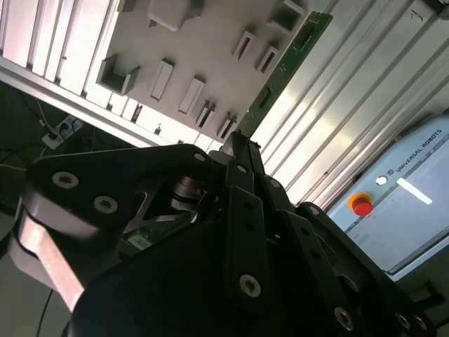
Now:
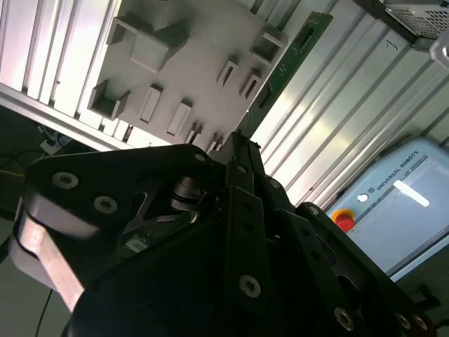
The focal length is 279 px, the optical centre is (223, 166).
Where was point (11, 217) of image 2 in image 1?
[11, 213]
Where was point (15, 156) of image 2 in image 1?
[16, 151]
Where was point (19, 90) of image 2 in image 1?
[24, 67]
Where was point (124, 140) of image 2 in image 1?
[133, 120]
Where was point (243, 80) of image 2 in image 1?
[259, 54]
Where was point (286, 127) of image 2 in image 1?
[302, 106]
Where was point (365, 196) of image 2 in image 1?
[383, 179]
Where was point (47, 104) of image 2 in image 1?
[53, 82]
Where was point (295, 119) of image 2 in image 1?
[312, 97]
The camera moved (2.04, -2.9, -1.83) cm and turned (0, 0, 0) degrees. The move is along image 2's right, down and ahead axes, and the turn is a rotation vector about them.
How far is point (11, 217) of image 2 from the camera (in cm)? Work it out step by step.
In image 1: (11, 213)
Lens distortion: small
With the camera's turn undone = (11, 213) rotated by (0, 0, 0) degrees = (11, 213)
Shift in y = 213 - 217 = -4 px, too small to triangulate
Estimated depth ≈ 161.0 cm
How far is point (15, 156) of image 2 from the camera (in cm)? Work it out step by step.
In image 1: (16, 151)
Lens distortion: small
With the camera's turn undone = (16, 151) rotated by (0, 0, 0) degrees = (16, 151)
Shift in y = 151 - 156 = -5 px, too small to triangulate
Estimated depth ≈ 142.0 cm
